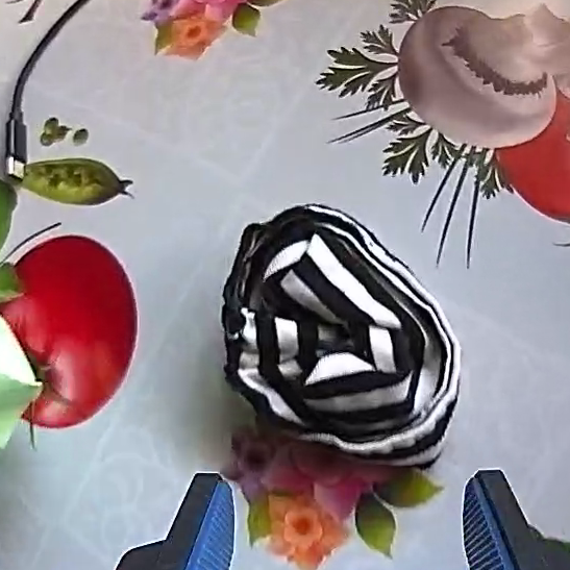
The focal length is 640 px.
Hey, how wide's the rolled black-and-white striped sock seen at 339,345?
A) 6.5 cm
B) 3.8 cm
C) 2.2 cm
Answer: A)
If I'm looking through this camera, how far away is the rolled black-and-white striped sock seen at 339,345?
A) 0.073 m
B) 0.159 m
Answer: B)
